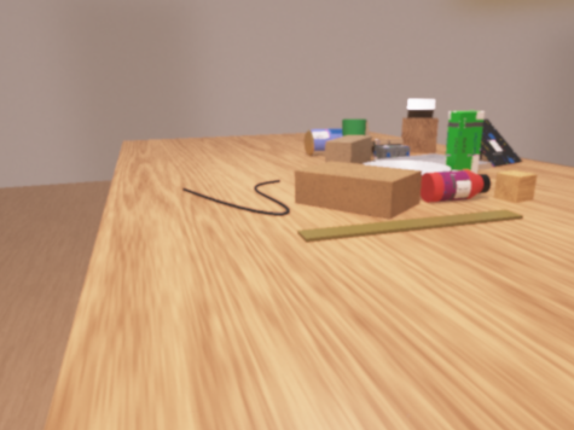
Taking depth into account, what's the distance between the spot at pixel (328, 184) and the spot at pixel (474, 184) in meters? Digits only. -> 0.22
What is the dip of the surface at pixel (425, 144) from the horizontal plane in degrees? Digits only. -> 90
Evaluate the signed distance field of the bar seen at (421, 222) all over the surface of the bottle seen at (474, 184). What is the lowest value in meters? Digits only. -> 0.06
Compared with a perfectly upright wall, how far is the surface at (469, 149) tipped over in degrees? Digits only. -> 0
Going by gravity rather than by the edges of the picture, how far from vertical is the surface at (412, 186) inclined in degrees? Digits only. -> 0
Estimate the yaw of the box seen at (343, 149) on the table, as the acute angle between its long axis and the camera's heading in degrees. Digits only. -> 28
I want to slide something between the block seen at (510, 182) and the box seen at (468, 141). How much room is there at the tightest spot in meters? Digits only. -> 0.12
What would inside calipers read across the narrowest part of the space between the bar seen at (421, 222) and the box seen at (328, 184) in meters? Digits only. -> 0.02
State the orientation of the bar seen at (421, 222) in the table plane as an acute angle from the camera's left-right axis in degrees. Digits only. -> 16
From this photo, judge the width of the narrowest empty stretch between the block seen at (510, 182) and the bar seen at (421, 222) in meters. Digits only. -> 0.07
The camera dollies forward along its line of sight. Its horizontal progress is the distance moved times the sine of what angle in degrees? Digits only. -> 74
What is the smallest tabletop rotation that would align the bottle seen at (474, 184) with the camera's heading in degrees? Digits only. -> 77
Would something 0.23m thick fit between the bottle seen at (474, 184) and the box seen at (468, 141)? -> no
